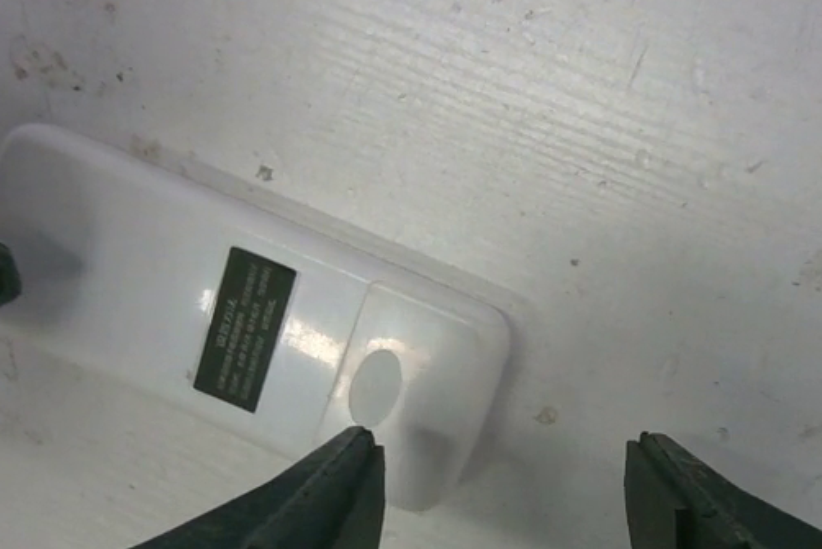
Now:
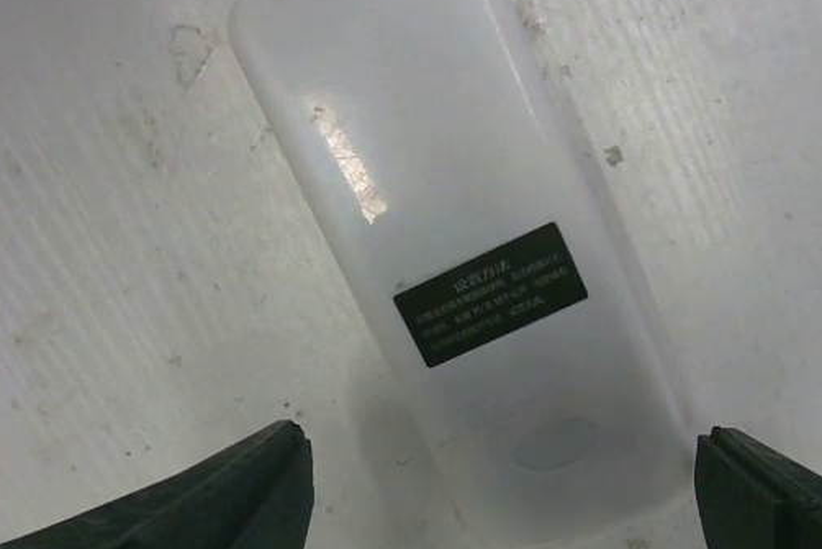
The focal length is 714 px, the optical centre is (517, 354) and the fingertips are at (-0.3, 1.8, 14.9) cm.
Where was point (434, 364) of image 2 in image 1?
[253, 408]
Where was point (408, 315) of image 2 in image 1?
[211, 389]
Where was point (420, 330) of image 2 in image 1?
[226, 392]
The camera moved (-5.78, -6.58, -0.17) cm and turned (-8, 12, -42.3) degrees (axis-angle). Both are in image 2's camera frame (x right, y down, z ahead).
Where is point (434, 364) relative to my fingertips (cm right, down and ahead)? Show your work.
In image 1: (253, 408)
Lens distortion: small
Without the rotation = (253, 408) rotated by (8, -12, 42.3) degrees = (148, 44)
Parallax in y = 44 − 364 = -320 px
Pixels from centre = 44 − 354 = -310 px
Depth = (focal length × move down − pixels from centre × move ahead) ÷ parallax = (714 × (-6.58) − (-310) × (-0.17)) ÷ (-320) = (-4698.12 − 52.7) ÷ (-320) = -4750.82 ÷ (-320) = 14.8 cm
Right of the camera = (x − centre x) × depth ÷ focal length = (434 − 517) × 14.8 ÷ 714 = -1.7 cm
Down from the camera = (y − centre y) × depth ÷ focal length = (364 − 354) × 14.8 ÷ 714 = 0.2 cm
From the fingertips = (right, down, depth) − fingertips = (-1.7, 0.2, 14.8) − (-0.3, 1.8, 14.9) = (-1.4, -1.6, -0.1) cm
Between the fingers? maybe
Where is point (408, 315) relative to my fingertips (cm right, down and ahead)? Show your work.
In image 1: (211, 389)
Lens distortion: small
Without the rotation = (211, 389) rotated by (8, -12, 42.3) degrees = (122, -9)
Parallax in y = -9 − 315 = -324 px
Pixels from centre = -9 − 354 = -363 px
Depth = (focal length × move down − pixels from centre × move ahead) ÷ parallax = (714 × (-6.58) − (-363) × (-0.17)) ÷ (-324) = (-4698.12 − 61.71) ÷ (-324) = -4759.83 ÷ (-324) = 14.7 cm
Right of the camera = (x − centre x) × depth ÷ focal length = (408 − 517) × 14.7 ÷ 714 = -2.2 cm
Down from the camera = (y − centre y) × depth ÷ focal length = (315 − 354) × 14.7 ÷ 714 = -0.8 cm
From the fingertips = (right, down, depth) − fingertips = (-2.2, -0.8, 14.7) − (-0.3, 1.8, 14.9) = (-1.9, -2.6, -0.2) cm
Between the fingers? no
